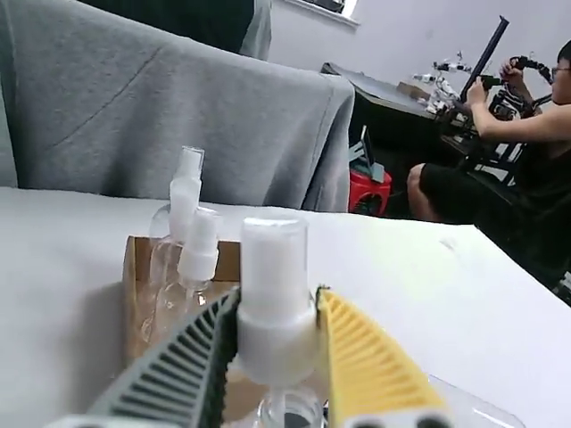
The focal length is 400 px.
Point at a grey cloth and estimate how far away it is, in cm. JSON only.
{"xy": [179, 99], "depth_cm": 46.3}
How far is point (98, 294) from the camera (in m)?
0.36
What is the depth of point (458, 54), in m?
2.65
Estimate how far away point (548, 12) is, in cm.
255.7
